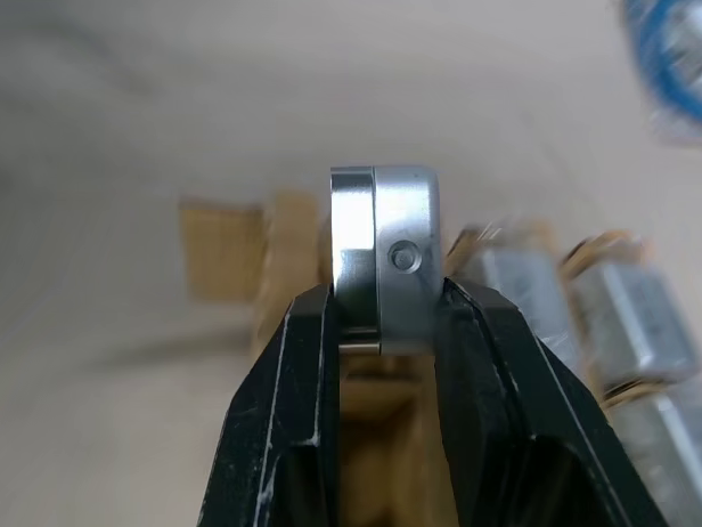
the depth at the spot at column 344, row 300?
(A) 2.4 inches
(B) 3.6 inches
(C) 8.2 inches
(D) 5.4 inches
B
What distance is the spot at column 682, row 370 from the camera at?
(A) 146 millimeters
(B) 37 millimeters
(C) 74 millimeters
A
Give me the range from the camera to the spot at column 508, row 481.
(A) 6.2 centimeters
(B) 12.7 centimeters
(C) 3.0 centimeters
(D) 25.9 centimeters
A
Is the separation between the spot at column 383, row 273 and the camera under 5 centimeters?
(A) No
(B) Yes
A
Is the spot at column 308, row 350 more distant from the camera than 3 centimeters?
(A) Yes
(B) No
A
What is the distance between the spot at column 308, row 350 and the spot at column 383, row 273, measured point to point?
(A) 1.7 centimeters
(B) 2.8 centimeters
B
